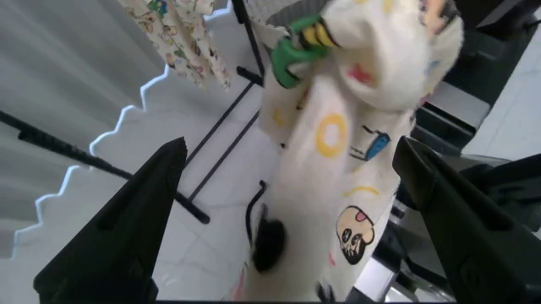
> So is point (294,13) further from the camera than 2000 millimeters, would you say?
no
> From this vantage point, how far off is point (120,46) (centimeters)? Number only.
126.0
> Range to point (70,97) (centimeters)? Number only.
119.6
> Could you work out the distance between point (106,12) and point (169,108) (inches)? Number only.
19.5
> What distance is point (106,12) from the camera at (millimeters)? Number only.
1133
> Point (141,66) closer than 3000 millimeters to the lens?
yes
